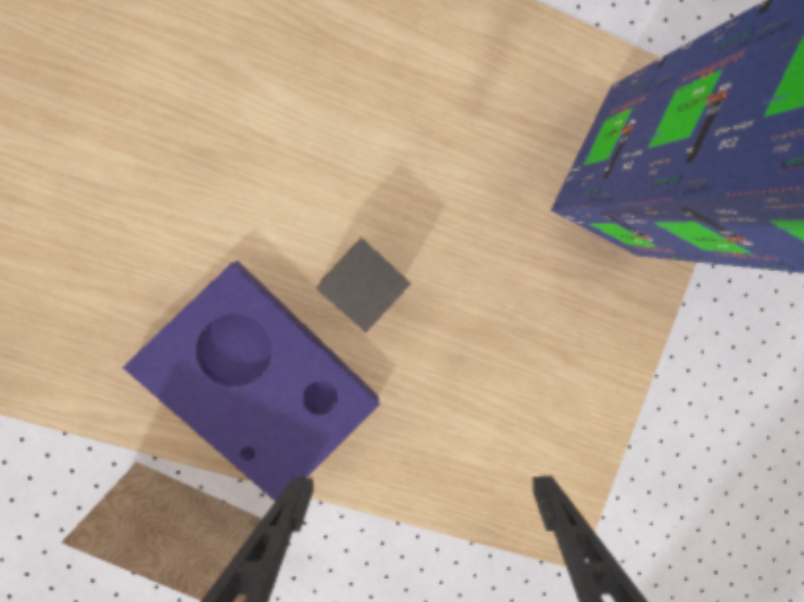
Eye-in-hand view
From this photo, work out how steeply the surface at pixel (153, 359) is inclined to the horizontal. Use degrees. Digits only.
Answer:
0
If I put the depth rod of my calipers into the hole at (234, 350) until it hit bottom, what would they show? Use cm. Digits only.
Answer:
0.9
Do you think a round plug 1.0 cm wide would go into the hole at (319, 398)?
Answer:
yes
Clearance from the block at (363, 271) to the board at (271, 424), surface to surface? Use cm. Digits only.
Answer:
2.3
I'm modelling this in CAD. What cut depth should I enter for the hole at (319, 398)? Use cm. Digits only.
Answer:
0.9
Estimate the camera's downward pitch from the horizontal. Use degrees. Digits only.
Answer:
80
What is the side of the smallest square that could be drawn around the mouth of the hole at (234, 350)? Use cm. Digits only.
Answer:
3.8
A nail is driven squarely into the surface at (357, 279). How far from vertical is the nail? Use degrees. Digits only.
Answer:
0
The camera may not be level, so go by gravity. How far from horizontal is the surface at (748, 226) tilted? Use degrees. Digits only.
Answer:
90
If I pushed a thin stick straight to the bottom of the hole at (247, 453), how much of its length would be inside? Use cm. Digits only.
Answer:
0.5
